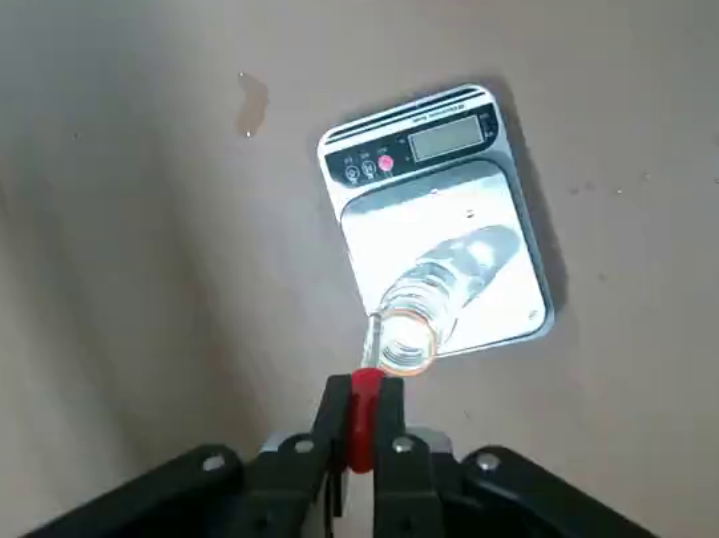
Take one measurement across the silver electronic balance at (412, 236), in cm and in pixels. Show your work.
Actual span: about 14.0 cm
Opposite edges: (350, 255), (523, 203)
Apparent span = sqrt((523 - 350)^2 + (255 - 203)^2) = 181 px
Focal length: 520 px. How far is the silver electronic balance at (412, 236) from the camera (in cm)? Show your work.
Depth = focal length * actual span / apparent span = 520 * 14.0 / 181 = 40.2 cm
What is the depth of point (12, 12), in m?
0.480
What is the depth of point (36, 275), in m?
0.529
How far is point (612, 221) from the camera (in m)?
0.396
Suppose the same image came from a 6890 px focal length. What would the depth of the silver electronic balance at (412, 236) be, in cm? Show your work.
Depth = focal length * actual span / apparent span = 6890 * 14.0 / 181 = 532.9 cm
